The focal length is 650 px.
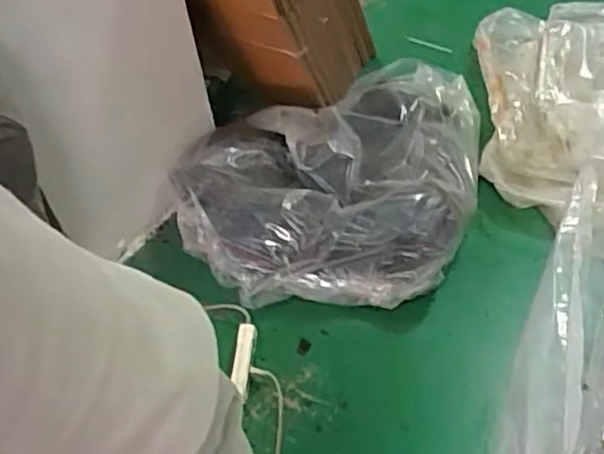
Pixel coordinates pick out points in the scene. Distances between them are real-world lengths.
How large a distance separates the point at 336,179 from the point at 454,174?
30.2cm

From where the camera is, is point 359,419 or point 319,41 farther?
point 319,41

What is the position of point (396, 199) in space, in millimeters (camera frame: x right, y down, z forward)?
(204, -59, 1400)

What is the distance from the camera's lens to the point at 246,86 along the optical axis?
1795mm

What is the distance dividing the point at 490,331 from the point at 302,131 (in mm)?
637

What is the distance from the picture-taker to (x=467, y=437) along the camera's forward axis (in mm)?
1228

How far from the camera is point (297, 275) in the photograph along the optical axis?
141.4 centimetres

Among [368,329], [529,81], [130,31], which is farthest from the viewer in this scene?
[529,81]

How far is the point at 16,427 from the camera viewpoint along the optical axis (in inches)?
8.56

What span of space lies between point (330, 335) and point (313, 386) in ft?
0.375

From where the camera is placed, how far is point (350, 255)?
1379 millimetres

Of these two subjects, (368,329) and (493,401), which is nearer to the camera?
(493,401)

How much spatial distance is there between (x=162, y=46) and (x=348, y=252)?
2.359ft

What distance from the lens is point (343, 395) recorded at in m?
1.323

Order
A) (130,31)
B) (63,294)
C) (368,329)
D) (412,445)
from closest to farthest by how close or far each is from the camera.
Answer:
(63,294)
(412,445)
(368,329)
(130,31)

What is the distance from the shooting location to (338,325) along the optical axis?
1.421 m

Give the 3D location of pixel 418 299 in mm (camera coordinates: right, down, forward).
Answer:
(256, 159, 1435)

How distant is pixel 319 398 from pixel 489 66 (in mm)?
1086

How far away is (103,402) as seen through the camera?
0.780ft

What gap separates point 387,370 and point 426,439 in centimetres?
15.8

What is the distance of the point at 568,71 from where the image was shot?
1.762 metres

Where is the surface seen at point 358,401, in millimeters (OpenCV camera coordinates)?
(113, 343, 1310)

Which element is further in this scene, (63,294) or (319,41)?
(319,41)
